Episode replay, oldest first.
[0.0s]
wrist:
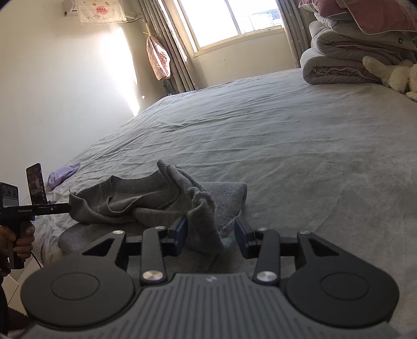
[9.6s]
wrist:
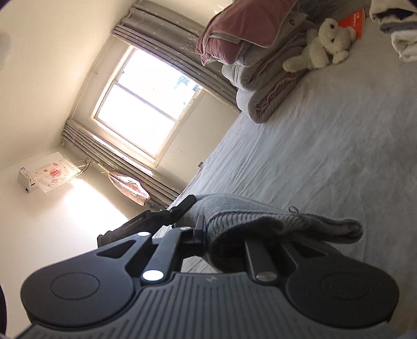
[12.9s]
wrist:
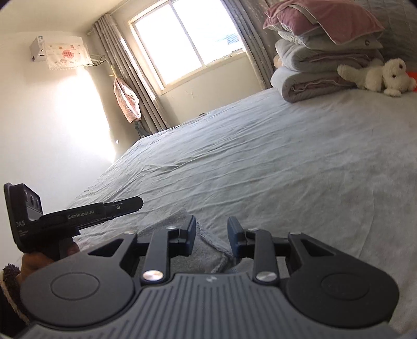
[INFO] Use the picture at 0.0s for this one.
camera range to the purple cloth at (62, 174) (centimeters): 70
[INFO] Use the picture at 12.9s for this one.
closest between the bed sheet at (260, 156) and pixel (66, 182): bed sheet at (260, 156)
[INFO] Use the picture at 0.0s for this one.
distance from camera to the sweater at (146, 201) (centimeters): 21
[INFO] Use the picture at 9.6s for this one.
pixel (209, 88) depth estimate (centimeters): 229
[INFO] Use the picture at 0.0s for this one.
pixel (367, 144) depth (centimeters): 23
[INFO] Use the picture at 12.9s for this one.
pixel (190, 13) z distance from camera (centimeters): 203
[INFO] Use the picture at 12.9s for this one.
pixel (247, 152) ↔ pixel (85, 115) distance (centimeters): 218
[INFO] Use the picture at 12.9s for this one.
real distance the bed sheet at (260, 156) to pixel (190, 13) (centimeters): 274
